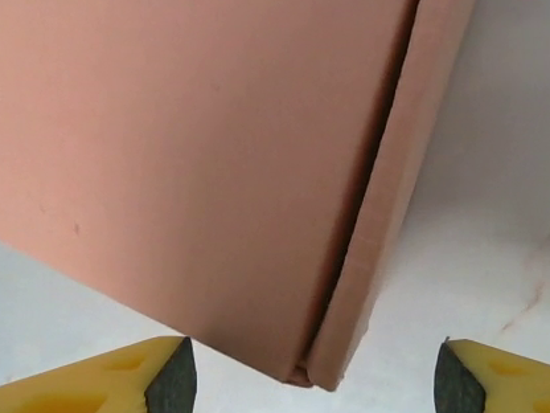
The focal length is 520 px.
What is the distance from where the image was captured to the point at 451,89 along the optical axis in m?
0.114

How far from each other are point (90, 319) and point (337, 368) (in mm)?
105

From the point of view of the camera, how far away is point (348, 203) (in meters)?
0.078

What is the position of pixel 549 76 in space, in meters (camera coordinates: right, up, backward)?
(0.059, 0.028, -0.106)

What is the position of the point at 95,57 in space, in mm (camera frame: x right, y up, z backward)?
(-32, 27, -94)

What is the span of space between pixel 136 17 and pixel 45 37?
0.84 inches

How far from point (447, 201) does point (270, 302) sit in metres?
0.055

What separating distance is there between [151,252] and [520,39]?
88 mm

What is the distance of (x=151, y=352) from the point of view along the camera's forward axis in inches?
3.36

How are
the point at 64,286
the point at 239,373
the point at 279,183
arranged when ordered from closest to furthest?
the point at 279,183
the point at 239,373
the point at 64,286

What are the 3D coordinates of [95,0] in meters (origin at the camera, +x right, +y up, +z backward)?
(-0.032, 0.037, -0.092)

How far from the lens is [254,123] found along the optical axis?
0.082 meters

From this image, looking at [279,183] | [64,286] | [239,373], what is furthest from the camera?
[64,286]

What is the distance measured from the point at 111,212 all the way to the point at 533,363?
0.076 metres

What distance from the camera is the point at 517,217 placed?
0.113m

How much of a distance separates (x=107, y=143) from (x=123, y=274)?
0.079ft

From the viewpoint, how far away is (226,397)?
0.150 meters

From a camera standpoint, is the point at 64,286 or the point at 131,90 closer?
the point at 131,90

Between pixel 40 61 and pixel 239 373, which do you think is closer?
pixel 40 61

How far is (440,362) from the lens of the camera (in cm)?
9.2

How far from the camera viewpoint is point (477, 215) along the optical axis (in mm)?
116

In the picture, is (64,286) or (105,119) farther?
(64,286)

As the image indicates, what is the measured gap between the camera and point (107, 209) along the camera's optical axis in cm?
9.8
